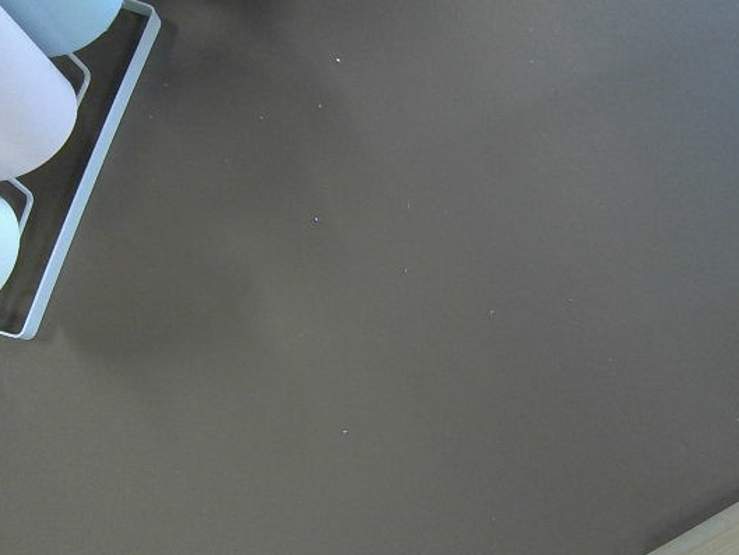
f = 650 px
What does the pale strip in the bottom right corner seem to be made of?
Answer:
It seems to be made of light-coloured wood.
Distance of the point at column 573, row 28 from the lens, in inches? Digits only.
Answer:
17.4
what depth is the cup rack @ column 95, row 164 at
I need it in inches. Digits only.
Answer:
16.5
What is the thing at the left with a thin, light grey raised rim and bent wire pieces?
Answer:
A rack
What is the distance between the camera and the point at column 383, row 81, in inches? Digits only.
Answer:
17.1
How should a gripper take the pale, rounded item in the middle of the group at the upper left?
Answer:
Grip gently, avoiding its neighbours
